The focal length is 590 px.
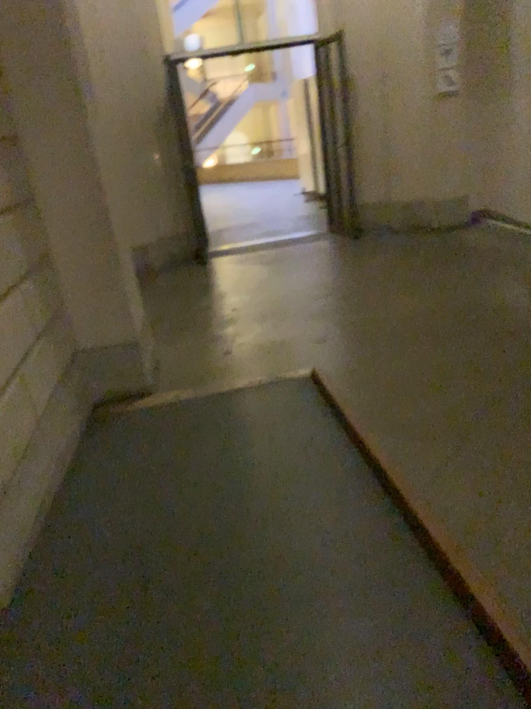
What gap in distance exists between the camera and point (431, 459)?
2.41 meters

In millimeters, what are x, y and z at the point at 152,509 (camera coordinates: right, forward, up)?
(-403, 2133, -584)

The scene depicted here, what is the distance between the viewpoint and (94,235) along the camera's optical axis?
311 cm

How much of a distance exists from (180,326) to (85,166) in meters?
1.70

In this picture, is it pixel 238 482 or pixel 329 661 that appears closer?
pixel 329 661

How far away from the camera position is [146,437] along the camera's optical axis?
9.16 feet

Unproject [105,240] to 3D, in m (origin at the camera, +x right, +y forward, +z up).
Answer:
(-0.84, 3.15, 0.56)

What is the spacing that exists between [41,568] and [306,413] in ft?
4.43

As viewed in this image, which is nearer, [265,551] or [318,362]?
[265,551]

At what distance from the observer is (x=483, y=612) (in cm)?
136

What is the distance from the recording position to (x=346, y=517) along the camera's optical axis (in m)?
1.90

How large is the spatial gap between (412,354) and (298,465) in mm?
1409

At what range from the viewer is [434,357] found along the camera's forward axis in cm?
337

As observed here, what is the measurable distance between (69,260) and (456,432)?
211 centimetres

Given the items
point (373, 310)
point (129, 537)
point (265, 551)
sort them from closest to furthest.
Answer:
1. point (265, 551)
2. point (129, 537)
3. point (373, 310)

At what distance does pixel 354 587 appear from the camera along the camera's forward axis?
1.58 m

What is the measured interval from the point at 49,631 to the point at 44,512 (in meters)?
0.66

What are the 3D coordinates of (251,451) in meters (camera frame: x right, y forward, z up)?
(-0.05, 2.49, -0.44)

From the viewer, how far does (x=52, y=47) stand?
2818mm

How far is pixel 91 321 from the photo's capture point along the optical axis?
10.6 feet

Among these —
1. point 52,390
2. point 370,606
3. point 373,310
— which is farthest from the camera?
point 373,310

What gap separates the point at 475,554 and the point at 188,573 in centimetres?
91

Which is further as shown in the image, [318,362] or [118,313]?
[318,362]
